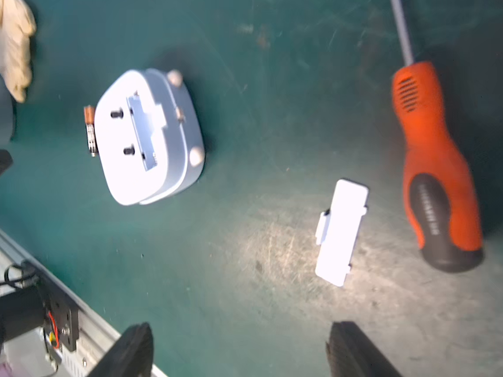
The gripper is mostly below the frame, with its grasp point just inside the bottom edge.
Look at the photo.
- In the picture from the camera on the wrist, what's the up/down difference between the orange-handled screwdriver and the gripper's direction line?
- Up by 2.1 centimetres.
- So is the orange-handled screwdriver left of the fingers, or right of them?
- Right.
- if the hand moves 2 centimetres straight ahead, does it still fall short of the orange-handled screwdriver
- Yes.
